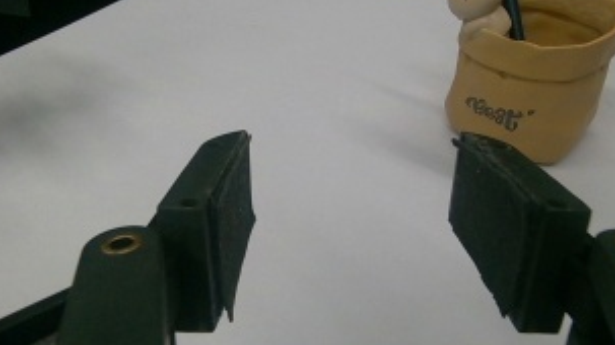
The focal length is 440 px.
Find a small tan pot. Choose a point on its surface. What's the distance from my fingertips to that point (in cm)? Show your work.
Where the fingertips would meet: pixel (352, 181), depth ≈ 11.2 cm
Small tan pot: pixel (522, 98), depth ≈ 22.7 cm
Forward = object depth - fingertip depth = 22.7 - 11.2 = 11.5 cm
Right of the fingertips ≈ 9.7 cm
Down from the fingertips ≈ -3.6 cm
Total distance = √(forward² + right² + down²) = √(11.5² + 9.7² + (-3.6)²) = 15.5 cm
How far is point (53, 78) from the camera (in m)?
0.440
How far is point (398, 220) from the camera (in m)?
0.244
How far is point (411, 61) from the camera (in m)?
0.359
